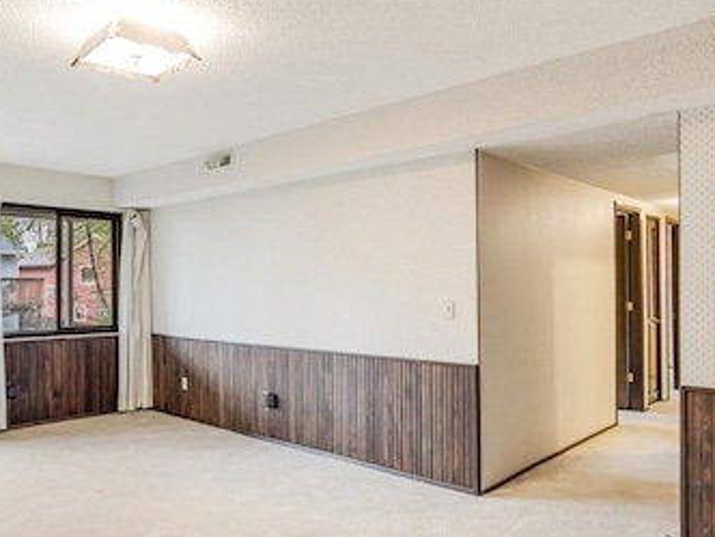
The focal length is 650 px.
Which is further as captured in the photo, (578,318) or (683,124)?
(578,318)

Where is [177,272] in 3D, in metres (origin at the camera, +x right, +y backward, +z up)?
(-1.92, -6.70, -0.05)

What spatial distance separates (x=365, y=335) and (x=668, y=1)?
9.47 ft

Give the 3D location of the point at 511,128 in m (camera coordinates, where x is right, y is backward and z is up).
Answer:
(0.85, -3.79, 0.79)

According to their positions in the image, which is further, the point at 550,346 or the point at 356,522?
the point at 550,346

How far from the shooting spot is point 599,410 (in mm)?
6015

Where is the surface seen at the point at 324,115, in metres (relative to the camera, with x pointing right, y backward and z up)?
(-0.25, -4.61, 1.07)

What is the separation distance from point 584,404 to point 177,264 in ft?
13.6

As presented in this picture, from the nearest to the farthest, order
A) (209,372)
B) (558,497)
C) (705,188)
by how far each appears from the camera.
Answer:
1. (705,188)
2. (558,497)
3. (209,372)

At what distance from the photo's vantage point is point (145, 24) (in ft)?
9.35

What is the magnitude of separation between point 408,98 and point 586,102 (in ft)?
3.75

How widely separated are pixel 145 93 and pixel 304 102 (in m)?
1.02

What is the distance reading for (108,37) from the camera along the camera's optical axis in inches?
108

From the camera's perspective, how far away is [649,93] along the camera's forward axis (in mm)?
3283

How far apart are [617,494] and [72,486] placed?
11.9 feet

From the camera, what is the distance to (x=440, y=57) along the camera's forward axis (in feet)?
11.4

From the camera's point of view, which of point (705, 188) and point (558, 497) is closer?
point (705, 188)

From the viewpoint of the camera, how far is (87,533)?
340 cm

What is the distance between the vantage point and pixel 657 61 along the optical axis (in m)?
3.25

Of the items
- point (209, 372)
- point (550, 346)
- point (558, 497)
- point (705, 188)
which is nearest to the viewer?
point (705, 188)

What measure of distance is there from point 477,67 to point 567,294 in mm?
2477

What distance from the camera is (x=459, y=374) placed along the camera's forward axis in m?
4.36

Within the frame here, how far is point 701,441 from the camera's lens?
343cm
